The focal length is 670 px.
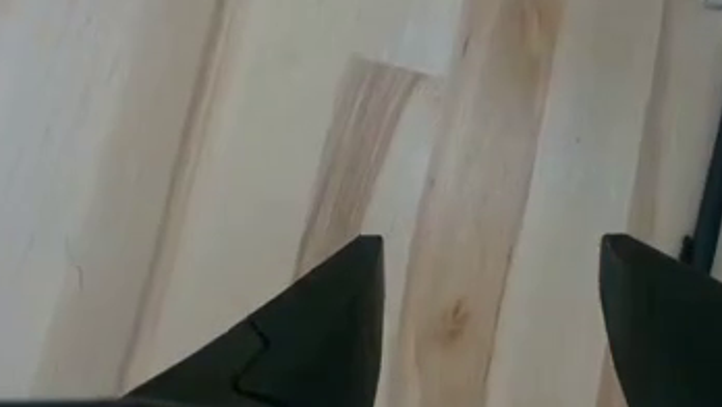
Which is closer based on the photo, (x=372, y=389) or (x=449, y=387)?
(x=372, y=389)

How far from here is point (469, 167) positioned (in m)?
0.277

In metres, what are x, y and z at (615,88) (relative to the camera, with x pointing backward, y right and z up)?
(-0.277, 0.109, 0.049)

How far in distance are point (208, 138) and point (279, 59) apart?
0.043 meters

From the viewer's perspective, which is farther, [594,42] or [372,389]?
[594,42]

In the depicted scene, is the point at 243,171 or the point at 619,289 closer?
the point at 619,289

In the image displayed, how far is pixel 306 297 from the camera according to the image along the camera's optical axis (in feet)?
0.272

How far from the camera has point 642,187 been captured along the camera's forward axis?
274 mm

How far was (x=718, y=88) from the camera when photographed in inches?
10.84

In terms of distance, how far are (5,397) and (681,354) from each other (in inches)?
10.66

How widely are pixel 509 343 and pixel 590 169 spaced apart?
80mm

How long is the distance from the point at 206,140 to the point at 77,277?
0.072 metres

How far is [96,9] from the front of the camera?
28.4cm

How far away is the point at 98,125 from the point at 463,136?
0.487 ft

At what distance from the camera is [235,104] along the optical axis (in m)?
0.280

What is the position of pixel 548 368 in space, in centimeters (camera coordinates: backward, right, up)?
(-27.3, 7.7, -6.7)

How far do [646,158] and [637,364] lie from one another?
0.208m

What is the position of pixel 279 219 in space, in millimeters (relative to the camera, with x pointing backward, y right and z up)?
(-278, -32, -6)

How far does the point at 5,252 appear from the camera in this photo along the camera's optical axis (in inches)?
11.01

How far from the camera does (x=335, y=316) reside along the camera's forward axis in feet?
0.256

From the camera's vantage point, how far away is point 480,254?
0.275 m
